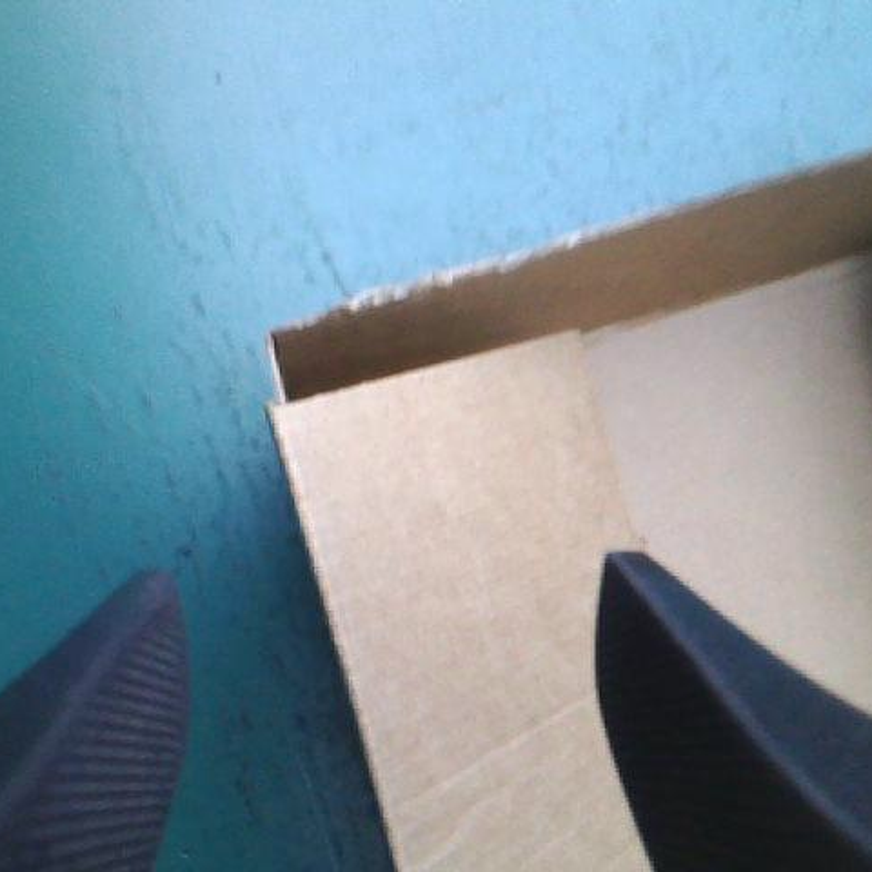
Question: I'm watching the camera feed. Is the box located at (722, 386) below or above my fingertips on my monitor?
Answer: above

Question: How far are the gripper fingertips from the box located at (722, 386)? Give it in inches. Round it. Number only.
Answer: 9

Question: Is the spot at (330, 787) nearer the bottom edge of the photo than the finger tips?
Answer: yes

